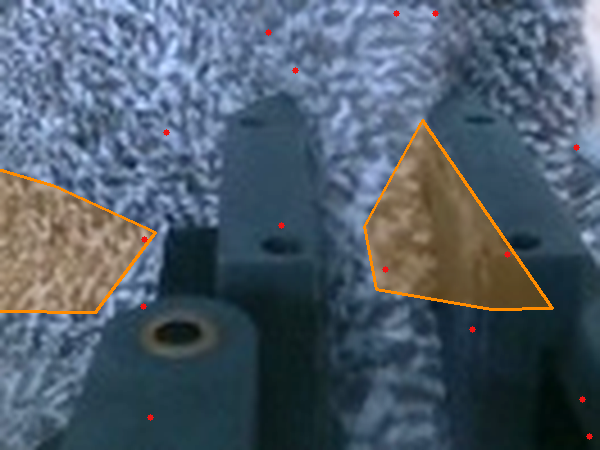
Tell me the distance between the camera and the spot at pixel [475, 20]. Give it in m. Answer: 0.112 m.
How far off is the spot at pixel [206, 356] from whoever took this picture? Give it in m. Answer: 0.069 m.
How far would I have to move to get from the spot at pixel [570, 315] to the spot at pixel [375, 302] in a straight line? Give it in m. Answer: 0.020 m.
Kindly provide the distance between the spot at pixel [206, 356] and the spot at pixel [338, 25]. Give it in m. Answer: 0.050 m.
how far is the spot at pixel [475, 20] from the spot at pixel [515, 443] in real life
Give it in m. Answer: 0.050 m.
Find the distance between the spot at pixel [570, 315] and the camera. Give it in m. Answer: 0.078 m.
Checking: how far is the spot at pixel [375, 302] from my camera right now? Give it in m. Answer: 0.092 m.
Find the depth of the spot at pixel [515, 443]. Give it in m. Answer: 0.083 m.
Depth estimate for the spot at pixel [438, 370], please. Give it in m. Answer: 0.090 m.
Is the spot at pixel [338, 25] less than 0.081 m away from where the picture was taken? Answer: No.
